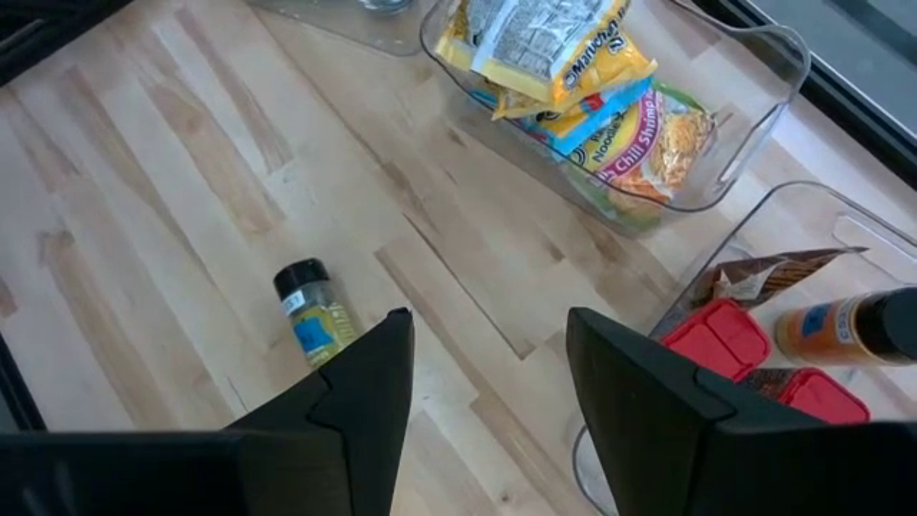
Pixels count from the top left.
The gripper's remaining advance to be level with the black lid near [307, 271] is 256 millimeters.
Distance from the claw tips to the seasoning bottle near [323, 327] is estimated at 283 millimeters.
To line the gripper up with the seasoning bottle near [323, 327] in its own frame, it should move 115 millimeters to the left and 124 millimeters down.
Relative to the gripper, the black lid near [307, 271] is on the left.
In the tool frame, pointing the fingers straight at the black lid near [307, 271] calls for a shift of 132 millimeters to the left and 89 millimeters down.
